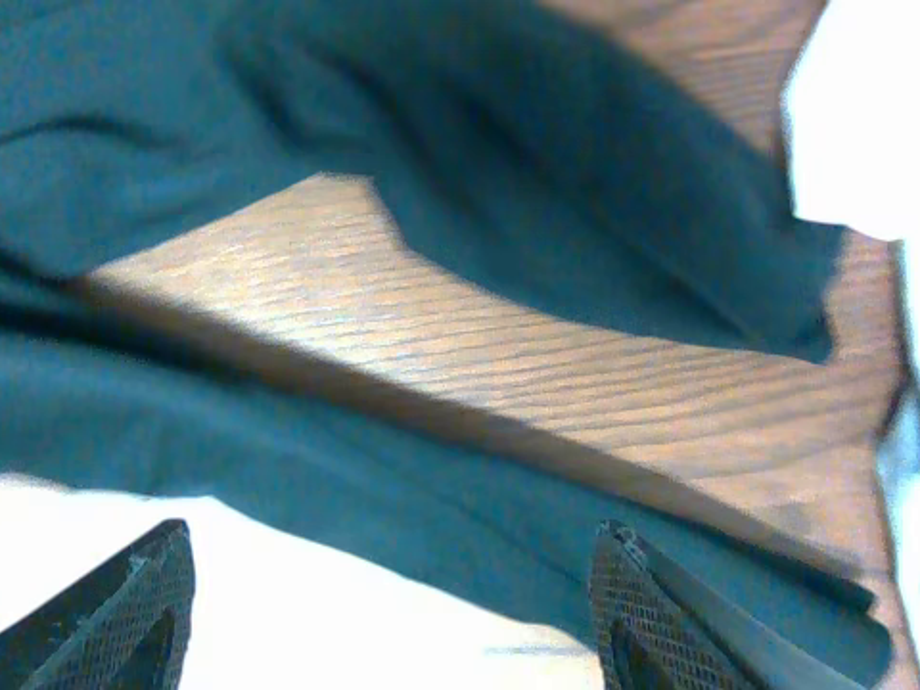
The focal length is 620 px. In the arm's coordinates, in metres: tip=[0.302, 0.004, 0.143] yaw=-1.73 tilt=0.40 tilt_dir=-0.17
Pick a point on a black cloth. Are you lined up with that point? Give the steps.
Black cloth: pixel (23, 133)
Going straight down, the gripper lands at: (390, 421)
Gap right in the picture ≈ -0.145 m
Gap up in the picture ≈ 0.112 m
Picture right, in the arm's axes = (cos(yaw), sin(yaw)) = (cos(-1.73), sin(-1.73)) = (-0.159, -0.987)
Picture up, in the arm's axes = (-sin(yaw), cos(yaw)) = (0.987, -0.159)
Move = gap right * picture right + gap up * picture up = -0.145 * (-0.159, -0.987) + 0.112 * (0.987, -0.159) = (0.134, 0.125) m
Target = tip + move = (0.302, 0.004) + (0.134, 0.125) = (0.436, 0.129) m
Distance to move = sqrt(0.134^2 + 0.125^2) = 0.183 m
Lined up (within 0.02 m)? 0.183 >= 0.02, so no
